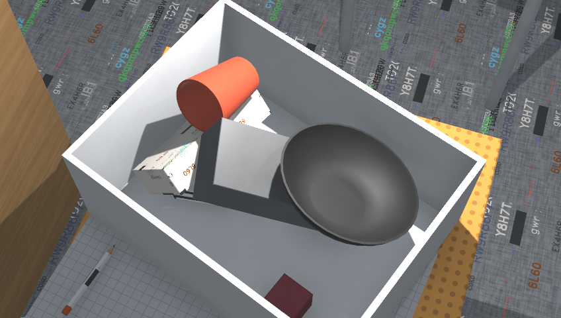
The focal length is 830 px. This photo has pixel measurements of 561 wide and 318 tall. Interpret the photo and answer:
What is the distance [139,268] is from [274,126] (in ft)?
0.91

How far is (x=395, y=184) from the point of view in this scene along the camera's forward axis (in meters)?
1.04

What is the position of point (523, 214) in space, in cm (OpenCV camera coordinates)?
(53.8, 12.2, 183.9)

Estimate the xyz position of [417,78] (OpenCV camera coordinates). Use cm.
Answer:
(33.2, -19.4, 200.9)

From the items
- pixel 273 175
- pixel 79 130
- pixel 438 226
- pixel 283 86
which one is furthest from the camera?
pixel 79 130

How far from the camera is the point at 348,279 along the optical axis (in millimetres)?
1081

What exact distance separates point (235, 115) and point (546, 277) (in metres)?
0.97

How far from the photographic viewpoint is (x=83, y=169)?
3.177 ft

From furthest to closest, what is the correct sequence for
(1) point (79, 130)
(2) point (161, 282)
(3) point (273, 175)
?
(1) point (79, 130) > (2) point (161, 282) > (3) point (273, 175)

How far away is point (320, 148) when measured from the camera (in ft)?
3.44

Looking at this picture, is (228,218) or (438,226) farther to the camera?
(228,218)

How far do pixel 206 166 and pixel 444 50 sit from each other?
1187 mm

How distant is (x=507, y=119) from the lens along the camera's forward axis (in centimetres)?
195.5

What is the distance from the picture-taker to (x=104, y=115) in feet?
3.29

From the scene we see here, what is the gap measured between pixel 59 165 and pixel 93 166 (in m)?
0.69

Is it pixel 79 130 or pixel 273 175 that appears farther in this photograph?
pixel 79 130

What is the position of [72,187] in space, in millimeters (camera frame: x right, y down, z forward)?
(-451, 62, 1800)

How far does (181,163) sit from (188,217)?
0.353 ft

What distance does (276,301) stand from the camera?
1.02 metres

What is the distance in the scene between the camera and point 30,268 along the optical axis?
5.596 feet

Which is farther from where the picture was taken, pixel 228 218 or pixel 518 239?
pixel 518 239

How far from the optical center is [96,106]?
1.97 meters

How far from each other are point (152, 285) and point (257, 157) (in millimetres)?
228
